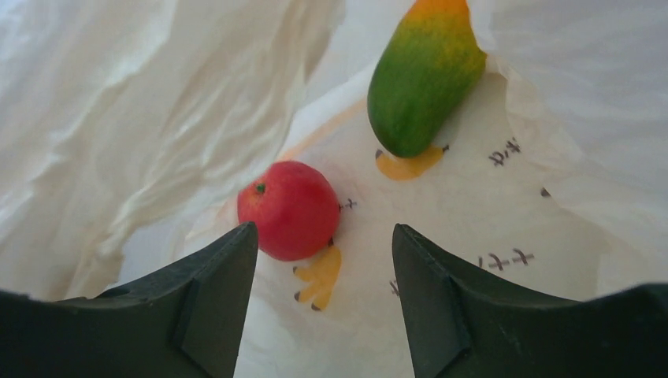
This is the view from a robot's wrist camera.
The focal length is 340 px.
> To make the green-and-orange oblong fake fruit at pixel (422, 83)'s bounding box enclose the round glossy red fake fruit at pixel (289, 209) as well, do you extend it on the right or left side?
left
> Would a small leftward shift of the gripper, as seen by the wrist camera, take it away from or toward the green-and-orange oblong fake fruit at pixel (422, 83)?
away from
